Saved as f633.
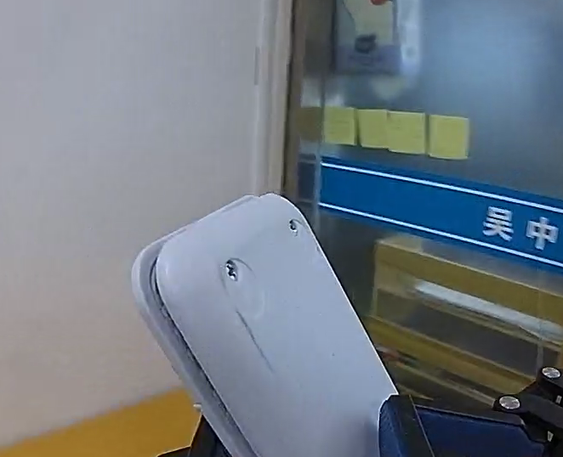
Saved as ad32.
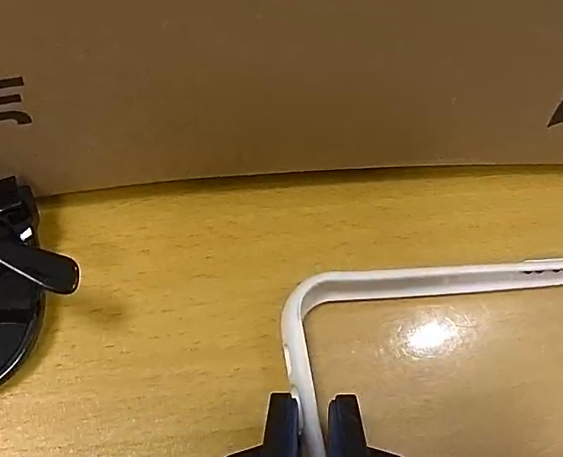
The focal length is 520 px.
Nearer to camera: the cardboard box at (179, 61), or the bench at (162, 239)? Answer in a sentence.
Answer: From the camera's viewpoint, the closer of the cardboard box at (179, 61) and the bench at (162, 239) is the cardboard box.
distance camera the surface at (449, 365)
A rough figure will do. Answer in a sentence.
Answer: From the lens, the surface at (449, 365) is about 143 mm away.
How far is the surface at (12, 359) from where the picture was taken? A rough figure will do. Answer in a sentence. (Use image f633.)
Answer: The surface at (12, 359) appears at a camera distance of 756 mm.
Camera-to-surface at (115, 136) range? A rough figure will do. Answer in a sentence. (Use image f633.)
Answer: The z-distance from the camera to the surface at (115, 136) is 824 mm.
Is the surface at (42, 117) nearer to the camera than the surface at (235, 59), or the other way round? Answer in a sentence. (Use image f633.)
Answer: When the surface at (235, 59) and the surface at (42, 117) are compared by distance to the camera, the closer is the surface at (42, 117).
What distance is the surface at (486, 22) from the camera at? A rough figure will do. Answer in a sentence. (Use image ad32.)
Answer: The scene depth at the surface at (486, 22) is 129 mm.
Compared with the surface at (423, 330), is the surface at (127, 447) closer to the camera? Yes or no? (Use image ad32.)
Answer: Yes
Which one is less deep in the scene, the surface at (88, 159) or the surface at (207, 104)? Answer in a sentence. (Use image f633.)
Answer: When the surface at (88, 159) and the surface at (207, 104) are compared by distance to the camera, the closer is the surface at (88, 159).
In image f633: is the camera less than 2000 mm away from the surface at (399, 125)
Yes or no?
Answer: Yes
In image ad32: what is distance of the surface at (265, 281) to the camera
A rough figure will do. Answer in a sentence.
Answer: The surface at (265, 281) lies at roughly 151 mm from the camera.
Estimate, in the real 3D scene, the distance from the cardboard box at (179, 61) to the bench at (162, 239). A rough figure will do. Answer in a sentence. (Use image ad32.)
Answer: Taking depth into account, the cardboard box at (179, 61) and the bench at (162, 239) are 55 mm apart.
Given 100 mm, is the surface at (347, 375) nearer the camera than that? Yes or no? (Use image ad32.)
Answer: No
